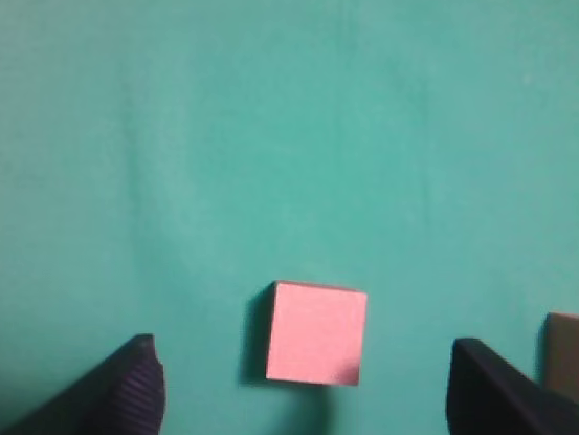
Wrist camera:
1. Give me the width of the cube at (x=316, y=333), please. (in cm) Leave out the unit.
2.9
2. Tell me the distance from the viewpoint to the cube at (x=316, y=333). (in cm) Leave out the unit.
15.8
